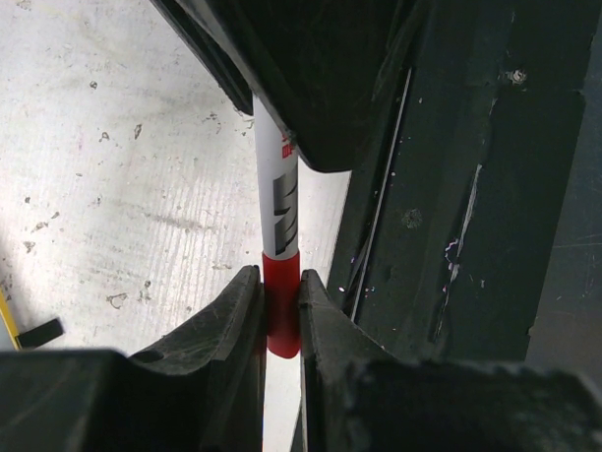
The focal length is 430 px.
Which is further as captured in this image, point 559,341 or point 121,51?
point 559,341

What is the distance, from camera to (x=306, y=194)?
312 mm

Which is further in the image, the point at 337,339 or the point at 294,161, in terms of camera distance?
the point at 294,161

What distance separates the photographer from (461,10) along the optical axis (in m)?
0.315

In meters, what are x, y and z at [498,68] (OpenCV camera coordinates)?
(0.147, -0.117, 0.317)

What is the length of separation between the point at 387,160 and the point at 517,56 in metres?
0.125

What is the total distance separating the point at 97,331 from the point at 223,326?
257 mm

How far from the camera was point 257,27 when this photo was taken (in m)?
0.063

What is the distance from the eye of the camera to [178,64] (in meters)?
0.303

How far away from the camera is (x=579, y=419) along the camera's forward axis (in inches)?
1.19

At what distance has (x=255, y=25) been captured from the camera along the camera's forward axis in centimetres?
6.2

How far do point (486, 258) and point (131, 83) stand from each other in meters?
0.290

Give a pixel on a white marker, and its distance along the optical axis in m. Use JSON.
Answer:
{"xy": [280, 198], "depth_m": 0.108}

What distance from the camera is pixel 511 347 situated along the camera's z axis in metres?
0.322

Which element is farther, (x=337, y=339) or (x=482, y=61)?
(x=482, y=61)

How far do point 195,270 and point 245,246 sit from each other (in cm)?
4.0

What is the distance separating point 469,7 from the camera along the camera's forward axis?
0.315m

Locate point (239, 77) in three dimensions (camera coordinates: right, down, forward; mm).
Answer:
(-14, -33, 95)
